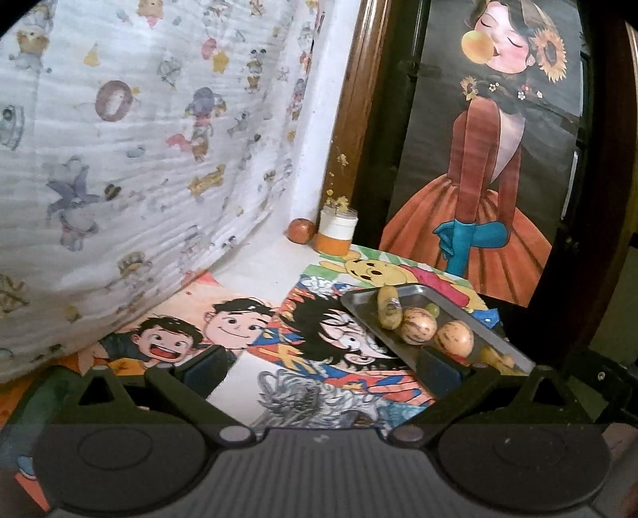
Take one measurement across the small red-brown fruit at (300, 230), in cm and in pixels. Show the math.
Physical span ≈ 6.2 cm
Endpoints: (288, 224), (312, 236)
Span in the image = √((312 - 288)² + (236 - 224)²) = 27 px
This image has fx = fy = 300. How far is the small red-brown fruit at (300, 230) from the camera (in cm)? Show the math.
Depth = focal length · physical span / span in the image = 300 · 6.2 / 27 = 68.9 cm
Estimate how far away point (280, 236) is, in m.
0.687
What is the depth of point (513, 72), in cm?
61.7
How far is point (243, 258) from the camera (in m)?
0.524
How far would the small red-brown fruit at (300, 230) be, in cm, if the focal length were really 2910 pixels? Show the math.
Depth = focal length · physical span / span in the image = 2910 · 6.2 / 27 = 668.2 cm
